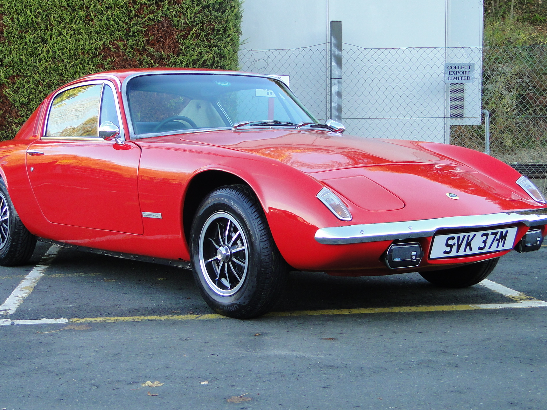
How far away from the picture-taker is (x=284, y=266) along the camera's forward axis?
340cm

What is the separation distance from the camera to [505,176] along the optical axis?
3989 mm

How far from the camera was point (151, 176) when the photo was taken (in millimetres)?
3889

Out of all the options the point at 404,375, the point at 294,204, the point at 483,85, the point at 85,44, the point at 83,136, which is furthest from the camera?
the point at 483,85

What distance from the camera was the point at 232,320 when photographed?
358 cm

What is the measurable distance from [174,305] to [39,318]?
0.74 metres

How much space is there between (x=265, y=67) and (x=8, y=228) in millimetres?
5822

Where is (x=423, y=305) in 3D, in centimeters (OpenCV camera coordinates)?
(83, 55, 389)

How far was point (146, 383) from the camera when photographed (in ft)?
8.70

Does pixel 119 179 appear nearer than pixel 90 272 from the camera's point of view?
Yes

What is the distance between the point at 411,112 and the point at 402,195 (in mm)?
7628

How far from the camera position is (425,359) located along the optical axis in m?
2.89

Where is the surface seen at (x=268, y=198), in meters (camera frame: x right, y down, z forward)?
(-0.02, -0.03, 3.29)

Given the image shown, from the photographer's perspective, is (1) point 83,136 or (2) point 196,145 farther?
(1) point 83,136

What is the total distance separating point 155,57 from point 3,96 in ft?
6.12

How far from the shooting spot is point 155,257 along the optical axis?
406 centimetres

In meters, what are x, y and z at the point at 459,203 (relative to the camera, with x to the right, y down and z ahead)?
(0.91, -0.01, 3.45)

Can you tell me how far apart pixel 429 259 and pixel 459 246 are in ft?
0.59

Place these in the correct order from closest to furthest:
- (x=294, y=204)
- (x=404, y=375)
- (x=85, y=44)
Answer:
(x=404, y=375)
(x=294, y=204)
(x=85, y=44)

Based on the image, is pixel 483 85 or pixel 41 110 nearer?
pixel 41 110

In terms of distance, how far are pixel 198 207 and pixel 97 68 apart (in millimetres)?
5139

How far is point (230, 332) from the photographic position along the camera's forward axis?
10.9 feet

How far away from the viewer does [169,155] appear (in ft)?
12.6
